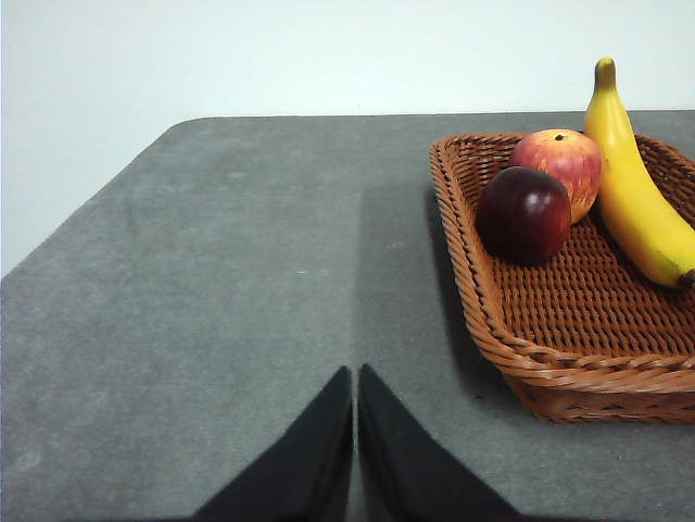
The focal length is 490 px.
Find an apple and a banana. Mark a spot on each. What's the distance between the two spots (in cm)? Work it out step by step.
Apple: pixel (563, 152), depth ≈ 35.2 cm
Banana: pixel (645, 225), depth ≈ 32.5 cm
Difference in the image plane ≈ 6.9 cm
Depth difference = 35.2 - 32.5 = 2.7 cm
Straight-line distance = √(difference in the image plane² + depth difference²) = √(6.9² + 2.7²) = 7.4 cm
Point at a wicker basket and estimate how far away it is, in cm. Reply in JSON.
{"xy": [590, 342], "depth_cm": 28.3}
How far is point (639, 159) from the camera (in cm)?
37.1
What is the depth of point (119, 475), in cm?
23.0
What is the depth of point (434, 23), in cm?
62.8
